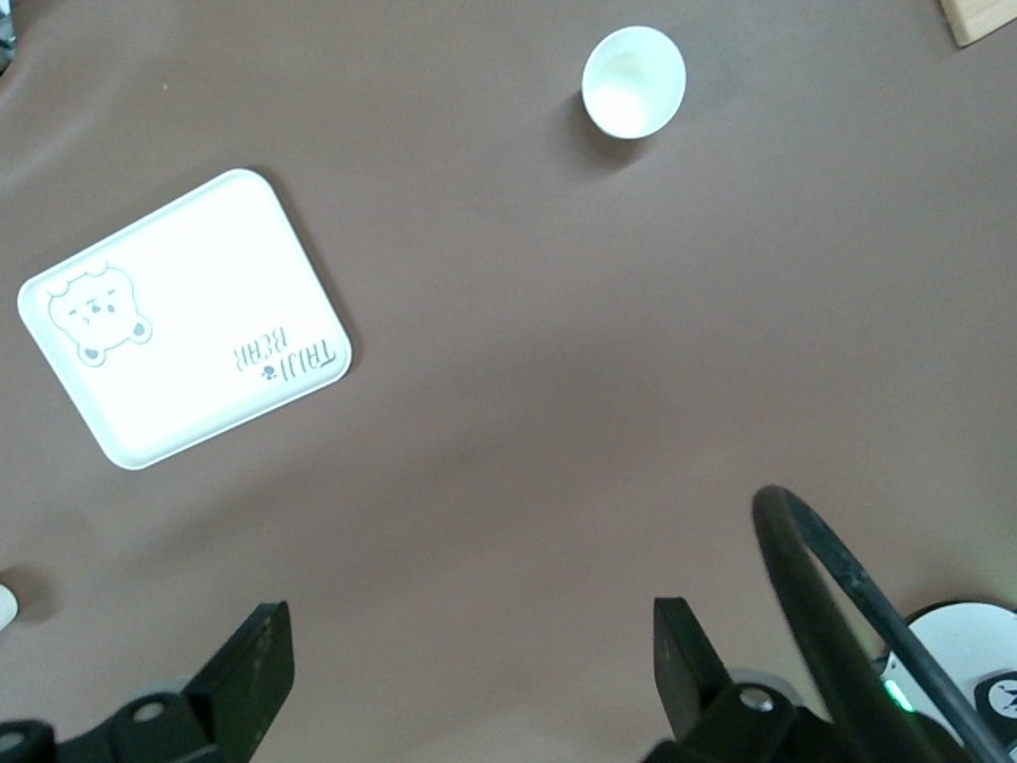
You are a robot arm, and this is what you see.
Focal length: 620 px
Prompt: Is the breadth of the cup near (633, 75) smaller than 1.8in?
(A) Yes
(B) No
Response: (B) No

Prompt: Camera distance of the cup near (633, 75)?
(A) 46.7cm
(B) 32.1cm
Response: (A) 46.7cm

